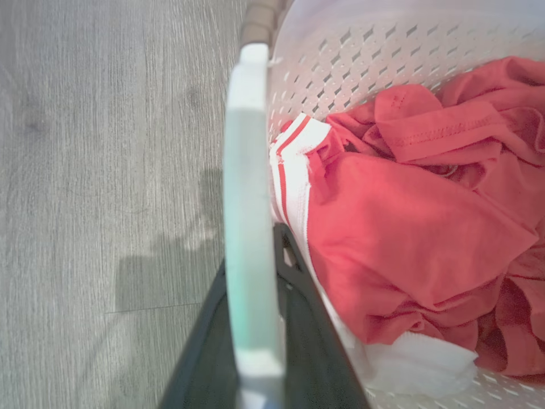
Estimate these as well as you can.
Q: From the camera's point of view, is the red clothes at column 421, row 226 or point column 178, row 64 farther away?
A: Point column 178, row 64
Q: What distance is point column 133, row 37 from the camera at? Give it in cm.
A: 24.7 centimetres
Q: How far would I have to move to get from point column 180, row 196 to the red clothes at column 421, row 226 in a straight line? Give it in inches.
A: 7.2 inches
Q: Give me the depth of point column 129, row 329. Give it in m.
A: 0.225 metres
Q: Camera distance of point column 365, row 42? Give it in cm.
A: 13.8 centimetres
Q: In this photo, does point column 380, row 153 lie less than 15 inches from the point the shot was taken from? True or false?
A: True
